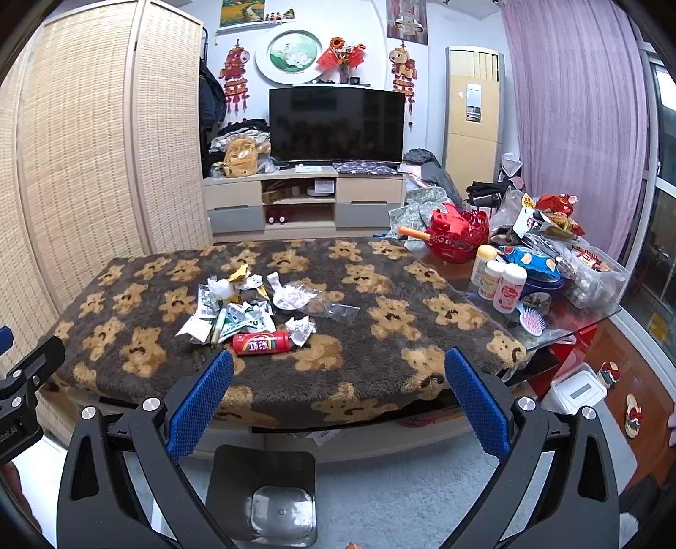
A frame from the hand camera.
Is it more than 4000 mm from the camera to the point at 374,83? Answer yes or no. Answer: no
Need depth of the point at 300,286 from the camera. Answer: 536 mm
how far between the point at 279,306 and the point at 263,102 Answer: 2013 mm
Distance of the point at 279,306 from camera < 1000 mm? Answer yes or no. Answer: yes
How far from the camera would you say the point at 520,305 is? Answer: 506 mm
